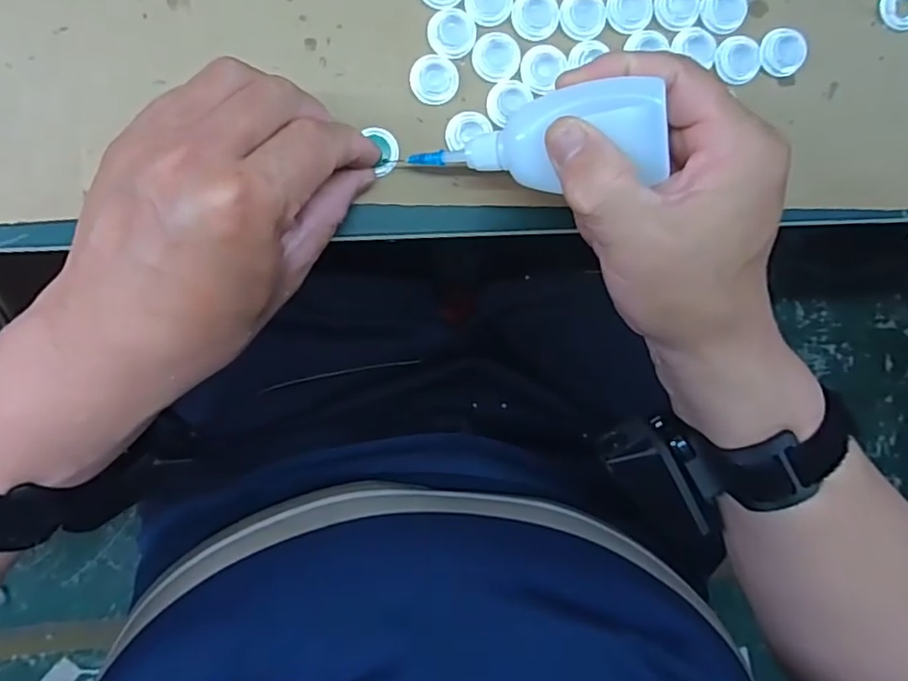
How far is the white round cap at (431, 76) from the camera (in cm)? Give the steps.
Edge pixels: (433, 54), (433, 105)
Real span ≈ 2.4 cm
Span in the image = 105 - 54 = 51 px
Focal length ≈ 610 px
Distance = focal length · real span / span in the image = 610 · 2.4 / 51 = 28.7 cm
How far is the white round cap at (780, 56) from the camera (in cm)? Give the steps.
Edge pixels: (783, 27), (783, 79)
Real span ≈ 2.6 cm
Span in the image = 79 - 27 = 52 px
Distance = focal length · real span / span in the image = 610 · 2.6 / 52 = 30.5 cm
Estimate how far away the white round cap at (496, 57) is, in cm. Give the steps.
Edge pixels: (494, 31), (494, 84)
Real span ≈ 2.5 cm
Span in the image = 84 - 31 = 53 px
Distance = focal length · real span / span in the image = 610 · 2.5 / 53 = 28.8 cm
